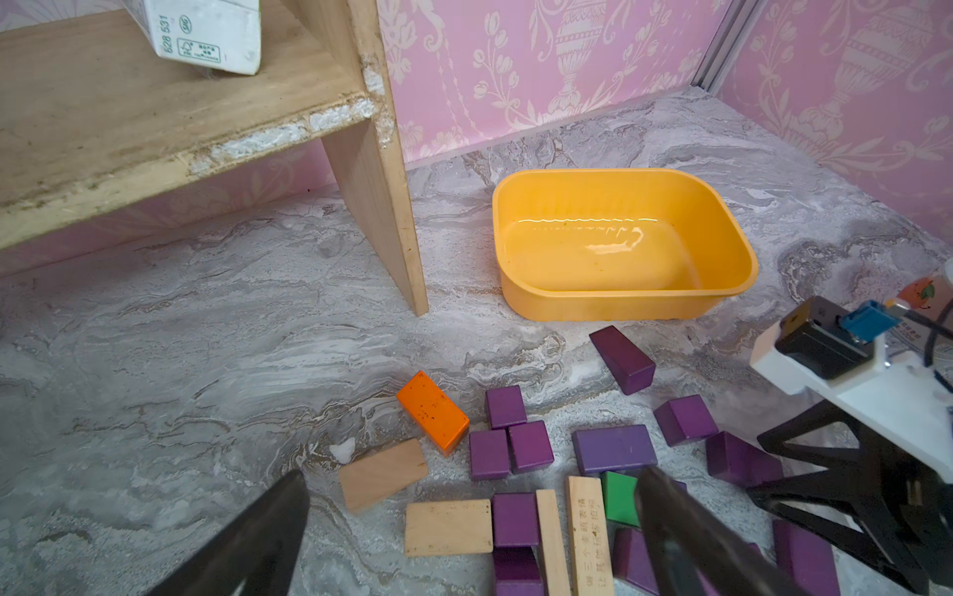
Question: Figure out the distance from the fingertips to the purple brick near [630, 365].
Answer: 25.3 cm

Question: What's the lateral misalignment of the orange block relative to the jaws?
Answer: 2.5 cm to the left

Question: Whether the yellow bin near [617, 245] is to the gripper's right.
Answer: yes

Question: How far forward, along the gripper's axis, is the orange block from the tips of the jaws?
Answer: 13.4 cm

Question: The purple bar near [686, 423] is to the right of the end effector, true?
Answer: yes

Question: What distance separates the yellow bin from the camera?
Answer: 40.4 cm

Question: tcp to the purple bar near [686, 423] along the approach axis, how far
Answer: 13.3 cm

